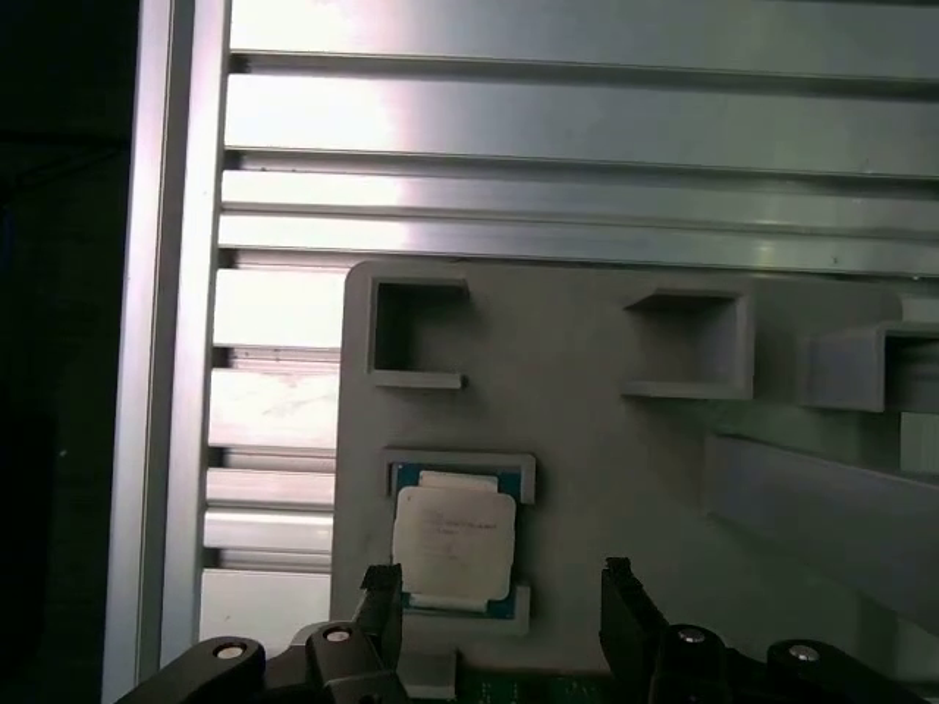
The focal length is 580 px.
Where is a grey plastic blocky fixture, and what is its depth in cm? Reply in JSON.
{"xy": [878, 367], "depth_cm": 18.4}
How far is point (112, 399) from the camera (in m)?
1.077
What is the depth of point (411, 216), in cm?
23.6
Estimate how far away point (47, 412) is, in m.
1.076
